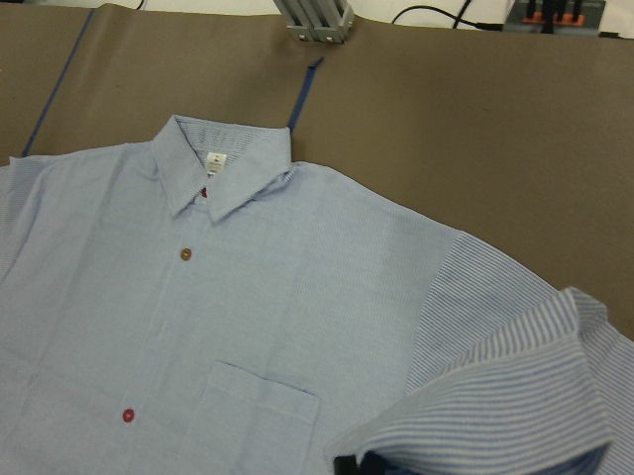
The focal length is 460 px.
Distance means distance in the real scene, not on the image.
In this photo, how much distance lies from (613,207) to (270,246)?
0.950 feet

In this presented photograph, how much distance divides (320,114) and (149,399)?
1.084 ft

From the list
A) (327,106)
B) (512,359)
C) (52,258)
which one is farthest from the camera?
(52,258)

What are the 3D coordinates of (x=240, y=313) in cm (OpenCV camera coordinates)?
(-7.4, 7.3, 43.5)

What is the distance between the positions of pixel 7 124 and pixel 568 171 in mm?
734

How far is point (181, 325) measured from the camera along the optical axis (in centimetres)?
45.5

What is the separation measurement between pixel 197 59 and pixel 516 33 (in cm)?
35.9

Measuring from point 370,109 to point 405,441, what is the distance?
0.350 m

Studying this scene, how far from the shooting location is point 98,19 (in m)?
0.657

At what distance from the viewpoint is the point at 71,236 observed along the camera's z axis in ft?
1.812

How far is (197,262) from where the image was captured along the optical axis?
0.471 m

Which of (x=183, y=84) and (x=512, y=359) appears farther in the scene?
(x=183, y=84)

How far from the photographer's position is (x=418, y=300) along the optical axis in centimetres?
37.5

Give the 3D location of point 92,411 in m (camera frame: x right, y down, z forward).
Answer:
(-0.230, 0.179, 0.466)

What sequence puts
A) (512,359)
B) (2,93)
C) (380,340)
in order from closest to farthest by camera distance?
(512,359) < (380,340) < (2,93)

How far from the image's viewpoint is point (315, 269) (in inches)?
16.58

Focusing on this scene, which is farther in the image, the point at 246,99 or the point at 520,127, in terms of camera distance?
the point at 246,99

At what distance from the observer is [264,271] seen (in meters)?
0.439

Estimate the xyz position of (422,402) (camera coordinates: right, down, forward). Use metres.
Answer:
(0.039, 0.063, 0.173)

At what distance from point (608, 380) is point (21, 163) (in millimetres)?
679

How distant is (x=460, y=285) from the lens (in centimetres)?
37.0

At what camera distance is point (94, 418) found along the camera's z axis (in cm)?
46.3

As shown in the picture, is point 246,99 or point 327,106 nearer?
point 327,106
